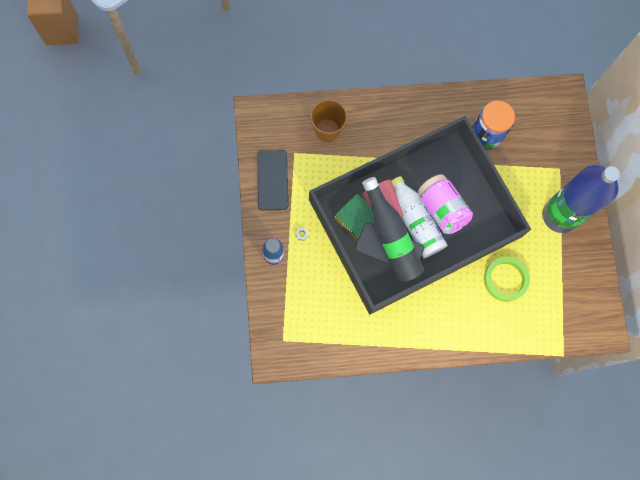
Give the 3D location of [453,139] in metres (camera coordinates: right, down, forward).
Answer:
(0.315, -0.237, 1.925)

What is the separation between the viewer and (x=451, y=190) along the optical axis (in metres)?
1.765

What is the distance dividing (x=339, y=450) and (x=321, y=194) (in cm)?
97.3

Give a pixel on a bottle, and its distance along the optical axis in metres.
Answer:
[273, 251], 1.754 metres

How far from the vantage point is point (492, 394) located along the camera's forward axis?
2.538 meters

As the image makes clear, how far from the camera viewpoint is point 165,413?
249.0 cm

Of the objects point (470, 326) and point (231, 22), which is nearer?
point (470, 326)

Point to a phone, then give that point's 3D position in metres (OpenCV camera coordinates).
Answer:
(272, 180), at (-0.110, -0.137, 1.882)

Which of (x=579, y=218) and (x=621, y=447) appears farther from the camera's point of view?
(x=621, y=447)

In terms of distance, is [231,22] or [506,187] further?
[231,22]

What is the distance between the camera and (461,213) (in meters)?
1.738

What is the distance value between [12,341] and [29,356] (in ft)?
0.237

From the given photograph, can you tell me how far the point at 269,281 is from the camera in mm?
1836

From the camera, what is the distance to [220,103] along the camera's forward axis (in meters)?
2.728

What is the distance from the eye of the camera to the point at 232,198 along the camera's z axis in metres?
2.654

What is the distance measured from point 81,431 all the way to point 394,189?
4.179 feet

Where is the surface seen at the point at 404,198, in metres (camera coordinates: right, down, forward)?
(0.189, -0.093, 1.828)

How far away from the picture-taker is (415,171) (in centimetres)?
190.3

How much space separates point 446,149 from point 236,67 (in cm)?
108.7
